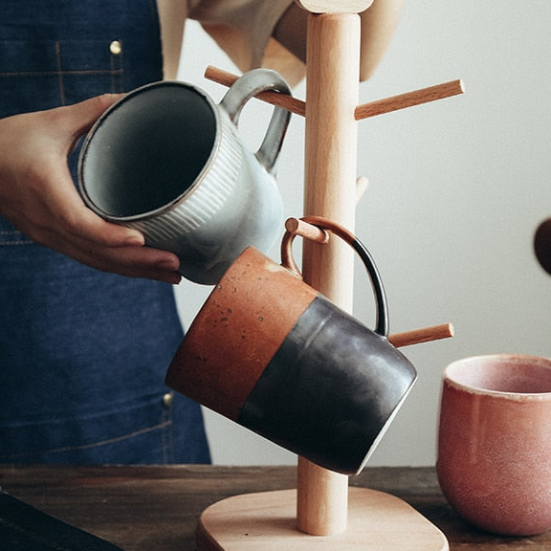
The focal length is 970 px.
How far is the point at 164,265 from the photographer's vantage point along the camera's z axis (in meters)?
0.63

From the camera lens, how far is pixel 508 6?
157 cm

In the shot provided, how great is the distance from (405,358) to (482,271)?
43.1 inches

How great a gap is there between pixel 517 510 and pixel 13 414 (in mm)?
551

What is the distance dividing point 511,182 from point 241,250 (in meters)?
1.08

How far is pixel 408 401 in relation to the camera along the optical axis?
170 centimetres

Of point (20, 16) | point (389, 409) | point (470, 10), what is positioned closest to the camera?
point (389, 409)

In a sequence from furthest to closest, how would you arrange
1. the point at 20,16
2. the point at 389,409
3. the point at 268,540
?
the point at 20,16 > the point at 268,540 > the point at 389,409

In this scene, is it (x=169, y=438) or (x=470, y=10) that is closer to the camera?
(x=169, y=438)

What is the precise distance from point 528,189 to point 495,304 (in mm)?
203

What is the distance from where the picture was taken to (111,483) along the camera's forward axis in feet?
2.74

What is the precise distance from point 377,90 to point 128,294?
70cm

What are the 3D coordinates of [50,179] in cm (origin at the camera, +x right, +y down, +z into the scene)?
(-16, -7, 67)

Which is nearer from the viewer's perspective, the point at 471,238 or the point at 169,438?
the point at 169,438

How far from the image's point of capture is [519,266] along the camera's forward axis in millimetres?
1648

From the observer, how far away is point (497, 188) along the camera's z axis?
1.63 meters

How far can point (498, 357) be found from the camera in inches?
30.9

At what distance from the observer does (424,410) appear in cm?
172

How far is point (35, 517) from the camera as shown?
67 cm

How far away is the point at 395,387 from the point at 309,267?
0.14 metres

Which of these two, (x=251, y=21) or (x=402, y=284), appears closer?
(x=251, y=21)

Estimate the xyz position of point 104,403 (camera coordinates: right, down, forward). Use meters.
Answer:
(-0.18, 0.14, 1.05)

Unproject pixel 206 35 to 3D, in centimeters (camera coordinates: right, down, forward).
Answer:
(-11, -40, 160)
